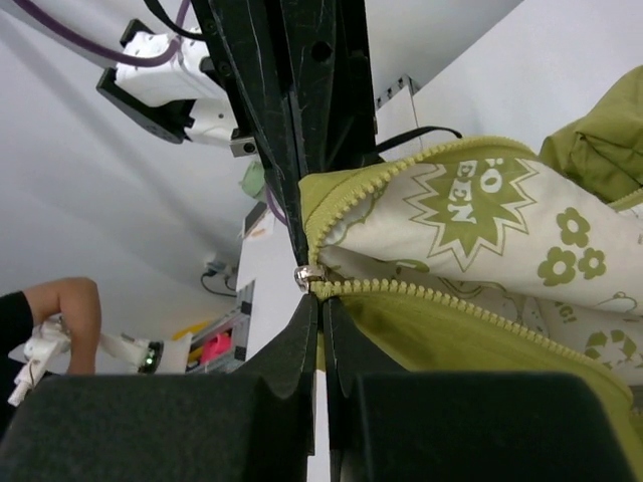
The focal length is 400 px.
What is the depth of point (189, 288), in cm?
158.0
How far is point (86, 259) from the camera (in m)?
1.417
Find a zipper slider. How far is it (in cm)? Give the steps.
Pixel: (308, 273)
Edges: (294, 278), (326, 278)
Span in pixels = 326 − 294 = 32 px
Physical span ≈ 1.2 cm
Distance from the camera = focal length × physical span / span in pixels = 400 × 1.2 / 32 = 15.0 cm
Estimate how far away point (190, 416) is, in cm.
3.2
